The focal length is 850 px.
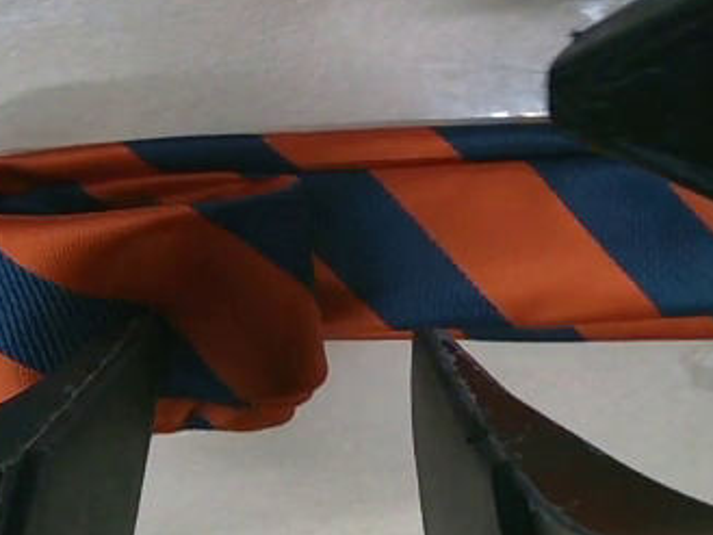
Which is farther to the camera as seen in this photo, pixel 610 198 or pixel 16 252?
pixel 610 198

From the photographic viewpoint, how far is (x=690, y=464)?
0.680 ft

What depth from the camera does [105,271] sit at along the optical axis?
136 millimetres

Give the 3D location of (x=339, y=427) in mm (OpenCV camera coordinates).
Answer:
(-4, 36, 195)

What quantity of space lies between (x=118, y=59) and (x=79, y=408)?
7.9 cm

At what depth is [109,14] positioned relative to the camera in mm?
153

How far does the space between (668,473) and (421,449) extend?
0.101 meters

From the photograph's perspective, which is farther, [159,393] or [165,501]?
[165,501]

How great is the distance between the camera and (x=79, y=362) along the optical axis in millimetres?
119

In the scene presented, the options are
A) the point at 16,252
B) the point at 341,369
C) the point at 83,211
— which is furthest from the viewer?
the point at 341,369

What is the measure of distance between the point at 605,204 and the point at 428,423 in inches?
2.71

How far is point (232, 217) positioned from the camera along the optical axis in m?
0.138

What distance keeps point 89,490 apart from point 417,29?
10.1 centimetres

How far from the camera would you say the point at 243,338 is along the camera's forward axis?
146 mm

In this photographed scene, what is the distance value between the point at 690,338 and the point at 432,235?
63mm

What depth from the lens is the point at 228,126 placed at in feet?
0.536

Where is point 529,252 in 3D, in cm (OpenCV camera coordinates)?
(3.5, -0.3, 17.1)

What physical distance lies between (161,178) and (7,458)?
8.3 cm

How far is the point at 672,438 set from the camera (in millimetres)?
204

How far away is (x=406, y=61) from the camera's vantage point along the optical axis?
0.528 feet

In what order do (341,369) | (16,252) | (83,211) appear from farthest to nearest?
(341,369) > (83,211) > (16,252)

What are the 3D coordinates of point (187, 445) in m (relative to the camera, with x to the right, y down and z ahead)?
(-0.038, 0.040, 0.194)
